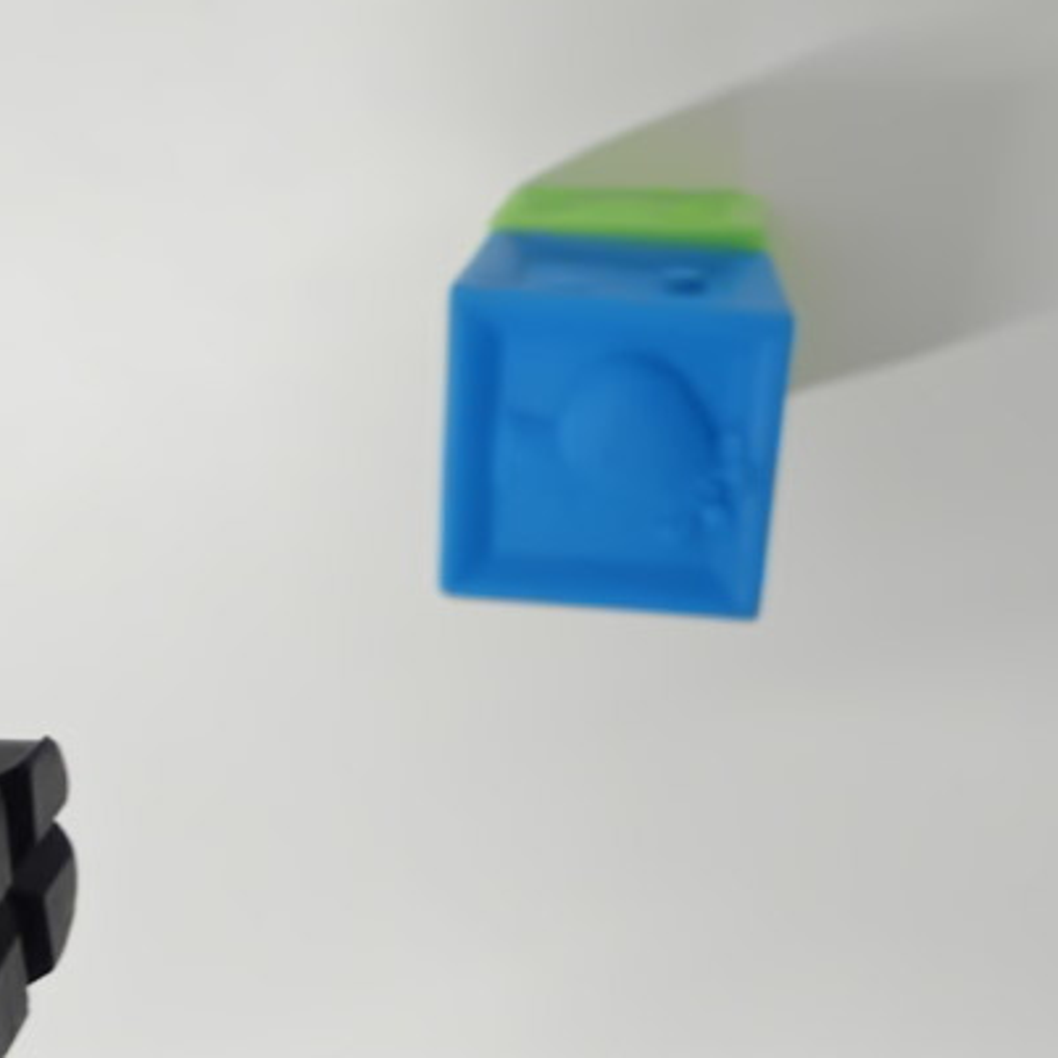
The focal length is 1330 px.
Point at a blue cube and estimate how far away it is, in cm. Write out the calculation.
Position in the image: (619, 367)
Endpoints: (447, 409), (778, 436)
Size in pixels = sqrt((778 - 447)^2 + (436 - 409)^2) = 332 px
Actual size ≈ 5.3 cm
Distance = focal length * actual size / size in pixels = 1330 * 5.3 / 332 = 21.2 cm
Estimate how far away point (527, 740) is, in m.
0.347
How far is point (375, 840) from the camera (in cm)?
35.6
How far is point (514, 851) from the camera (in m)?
0.357
